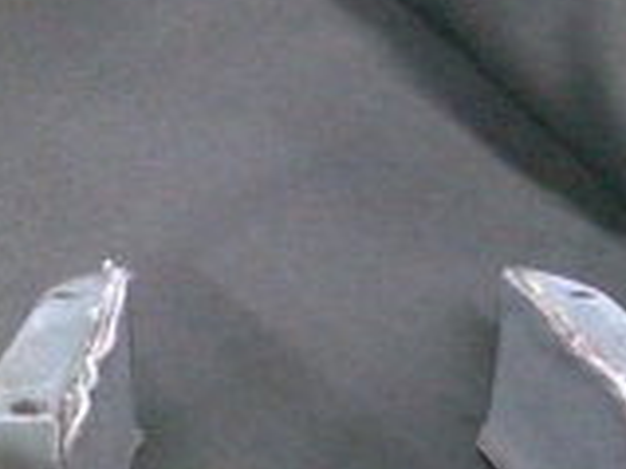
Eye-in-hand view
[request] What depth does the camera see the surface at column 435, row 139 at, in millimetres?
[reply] 173 millimetres.
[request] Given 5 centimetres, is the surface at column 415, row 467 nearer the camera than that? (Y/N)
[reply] N.
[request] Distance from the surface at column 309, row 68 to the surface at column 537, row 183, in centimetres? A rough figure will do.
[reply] 5 centimetres.
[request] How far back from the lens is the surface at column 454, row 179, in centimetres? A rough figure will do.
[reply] 17 centimetres.
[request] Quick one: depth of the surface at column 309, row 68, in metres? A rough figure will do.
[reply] 0.18 metres.
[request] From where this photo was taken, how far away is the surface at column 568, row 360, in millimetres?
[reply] 90 millimetres.
